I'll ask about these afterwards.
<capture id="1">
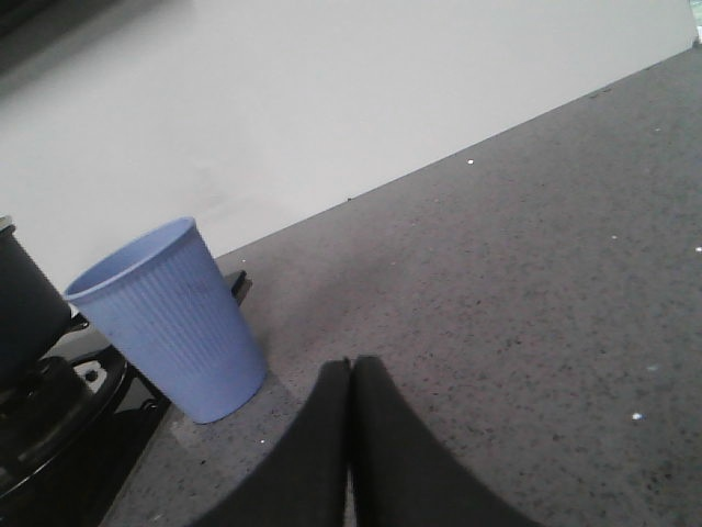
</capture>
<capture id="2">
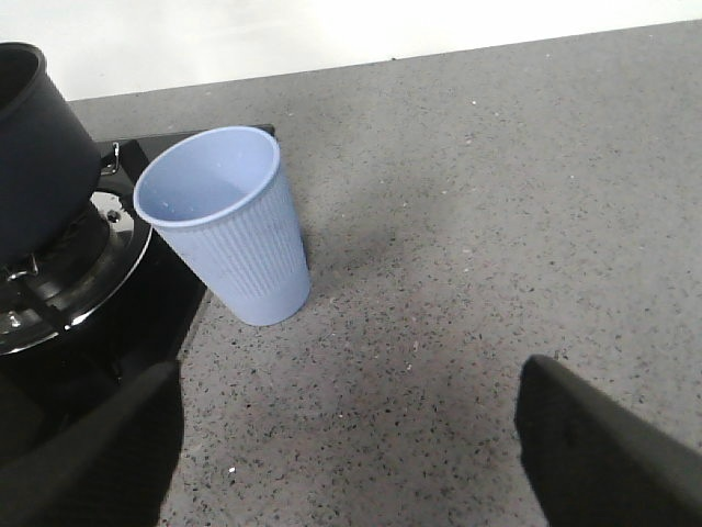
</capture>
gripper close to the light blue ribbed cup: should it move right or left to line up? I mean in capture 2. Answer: left
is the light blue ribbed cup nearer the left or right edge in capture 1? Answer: left
